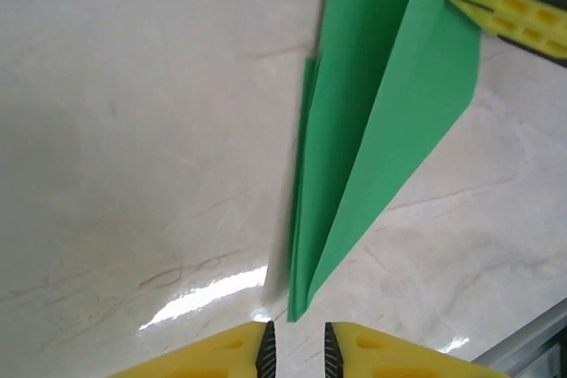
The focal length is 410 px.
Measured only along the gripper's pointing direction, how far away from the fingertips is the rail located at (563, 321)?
Approximately 14.0 cm.
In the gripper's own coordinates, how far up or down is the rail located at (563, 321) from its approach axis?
Go 13.1 cm down.
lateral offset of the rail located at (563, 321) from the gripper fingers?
It's 18.2 cm to the right.
